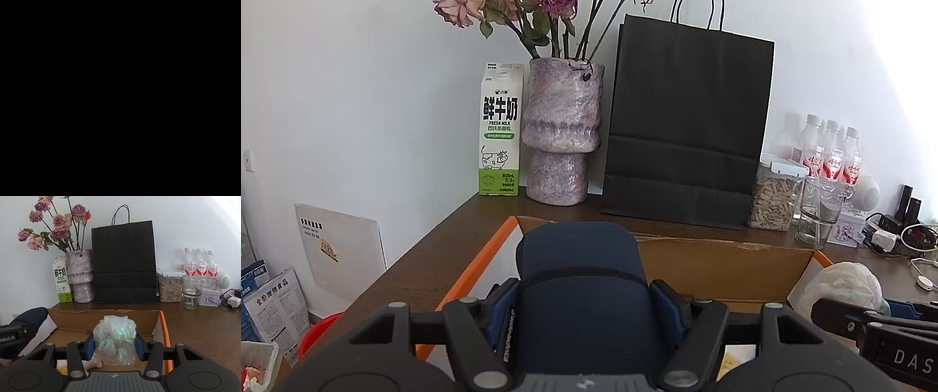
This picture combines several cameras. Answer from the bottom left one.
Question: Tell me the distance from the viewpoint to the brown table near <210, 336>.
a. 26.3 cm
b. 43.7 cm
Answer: a. 26.3 cm

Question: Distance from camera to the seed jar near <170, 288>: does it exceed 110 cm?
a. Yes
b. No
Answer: b. No

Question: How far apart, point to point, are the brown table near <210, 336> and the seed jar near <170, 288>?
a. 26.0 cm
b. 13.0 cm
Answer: a. 26.0 cm

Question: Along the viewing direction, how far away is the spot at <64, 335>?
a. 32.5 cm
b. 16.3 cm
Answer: a. 32.5 cm

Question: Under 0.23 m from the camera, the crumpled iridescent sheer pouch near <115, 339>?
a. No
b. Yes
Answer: b. Yes

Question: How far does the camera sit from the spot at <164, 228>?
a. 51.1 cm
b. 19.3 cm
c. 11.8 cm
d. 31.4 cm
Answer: a. 51.1 cm

